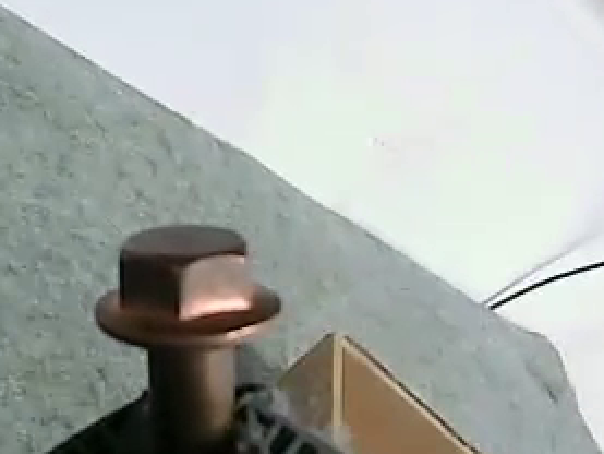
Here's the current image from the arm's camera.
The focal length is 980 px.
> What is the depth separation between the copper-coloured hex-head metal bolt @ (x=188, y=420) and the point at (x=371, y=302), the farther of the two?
Approx. 48.6cm.
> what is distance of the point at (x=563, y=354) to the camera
Approx. 88.3cm.
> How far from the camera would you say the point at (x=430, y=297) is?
Approx. 69.8cm.
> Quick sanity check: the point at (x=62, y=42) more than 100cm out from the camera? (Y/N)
N.
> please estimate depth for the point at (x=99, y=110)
Approx. 48.6cm.
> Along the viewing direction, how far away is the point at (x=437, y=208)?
Approx. 70.1cm.
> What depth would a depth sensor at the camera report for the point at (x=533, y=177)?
Approx. 71.1cm.
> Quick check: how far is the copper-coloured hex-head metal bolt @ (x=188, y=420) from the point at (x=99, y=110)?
Approx. 38.7cm.
